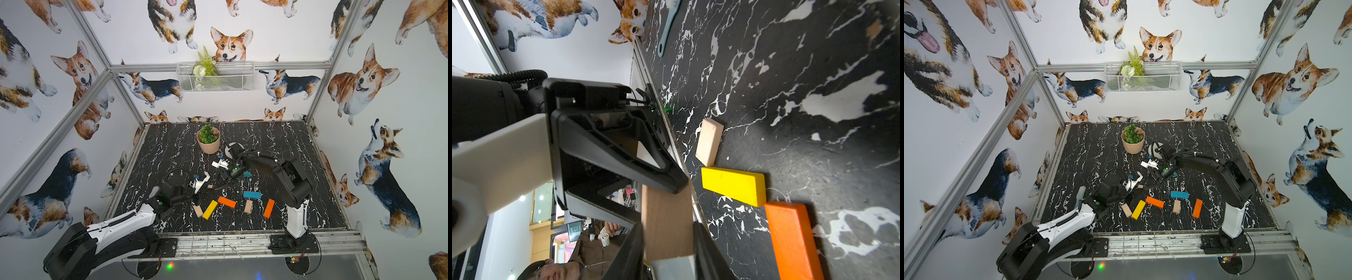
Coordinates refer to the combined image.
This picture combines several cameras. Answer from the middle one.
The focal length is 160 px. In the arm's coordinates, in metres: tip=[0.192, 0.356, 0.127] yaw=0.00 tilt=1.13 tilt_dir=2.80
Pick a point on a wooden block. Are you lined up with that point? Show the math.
Wooden block: at (666, 206)
Going straight down, the gripper lands at: (784, 191)
Offset right in the picture ≈ 0.002 m
Offset up in the picture ≈ 0.017 m (as if seen from straight overhead; perspective puts the point's pixel below the landing spot)
Picture right, in the arm's axes = (cos(yaw), sin(yaw)) = (cos(0.00), sin(0.00)) = (1.000, 0.000)
Picture up, in the arm's axes = (-sin(yaw), cos(yaw)) = (0.000, 1.000)
Move = offset right × picture right + offset up × picture up = 0.002 × (1.000, 0.000) + 0.017 × (0.000, 1.000) = (0.002, 0.017) m
Target = tip + move = (0.192, 0.356) + (0.002, 0.017) = (0.194, 0.373) m
Distance to move = √(0.002² + 0.017²) = 0.017 m
Lined up (within 0.02 m)? 0.017 < 0.02, so yes
